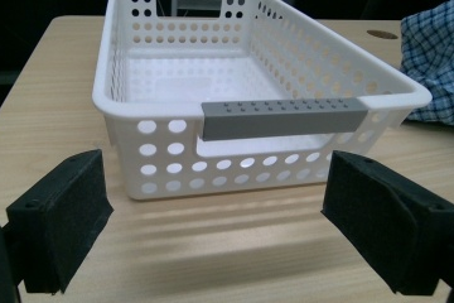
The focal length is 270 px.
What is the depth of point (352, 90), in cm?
19.1
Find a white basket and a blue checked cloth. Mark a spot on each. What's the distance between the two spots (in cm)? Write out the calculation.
White basket: pixel (223, 91), depth ~ 28.0 cm
Blue checked cloth: pixel (430, 28), depth ~ 26.9 cm
Gap in the image plane ~ 21.2 cm
Depth gap = 28.0 - 26.9 = 1.1 cm
Straight-line distance = sqrt(gap in the image plane**2 + depth gap**2) = sqrt(21.2**2 + 1.1**2) = 21.2 cm
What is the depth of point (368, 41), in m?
0.448
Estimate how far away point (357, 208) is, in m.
0.083
